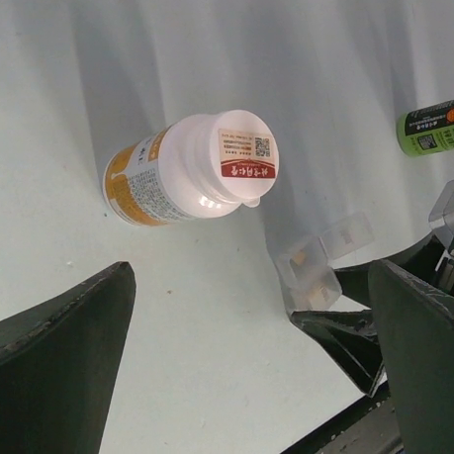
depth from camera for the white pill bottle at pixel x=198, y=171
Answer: Maybe 17.9 cm.
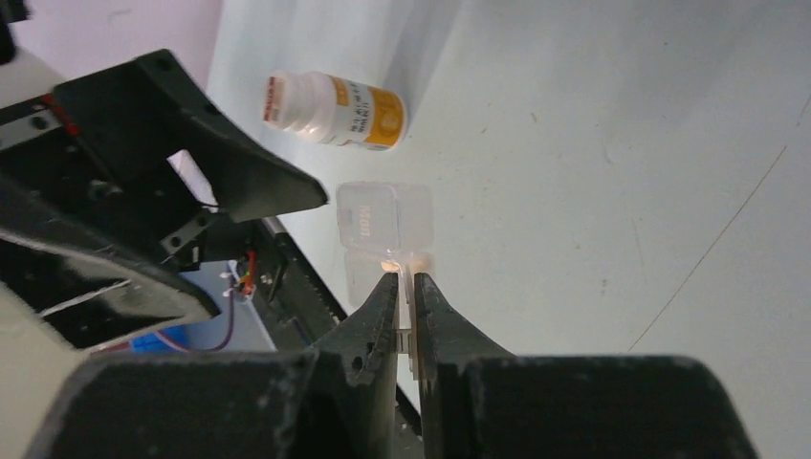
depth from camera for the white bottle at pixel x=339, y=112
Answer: Maybe 28.7 cm.
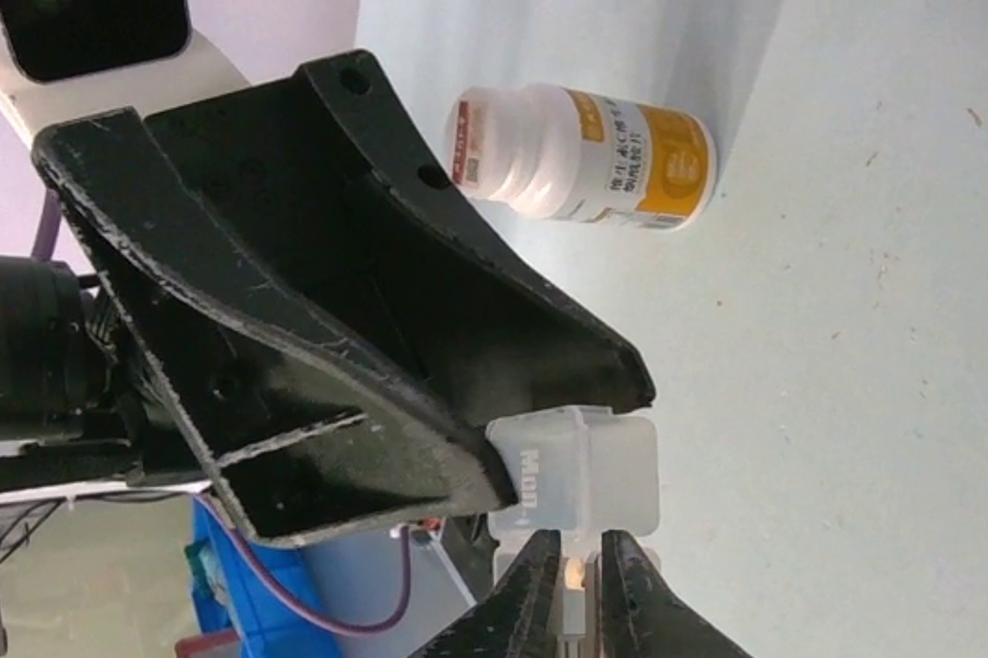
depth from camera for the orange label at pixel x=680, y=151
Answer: Maybe 32.3 cm.
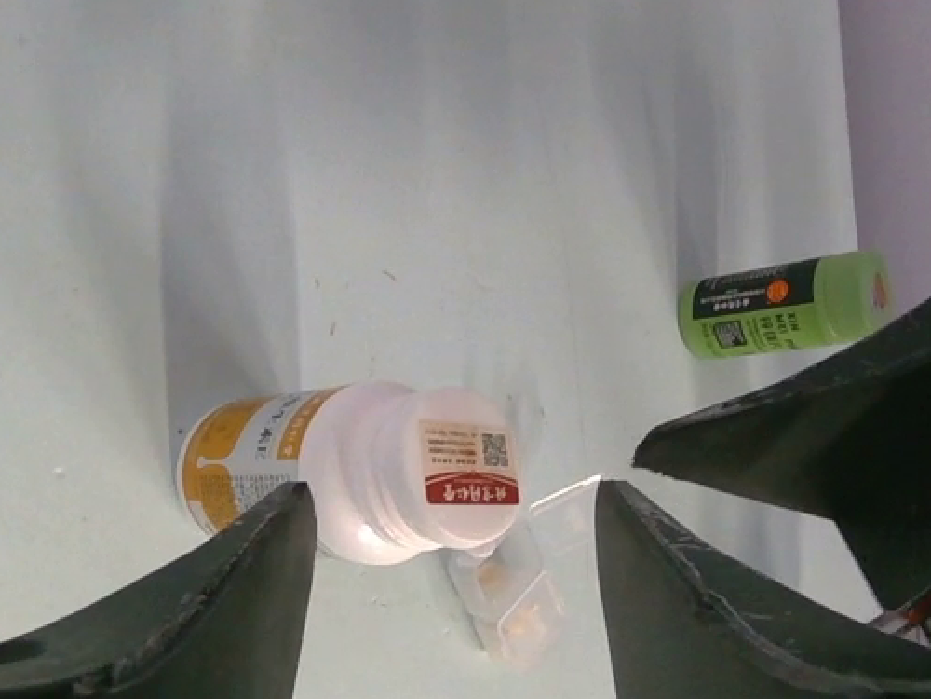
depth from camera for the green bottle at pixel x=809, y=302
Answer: Maybe 42.9 cm.
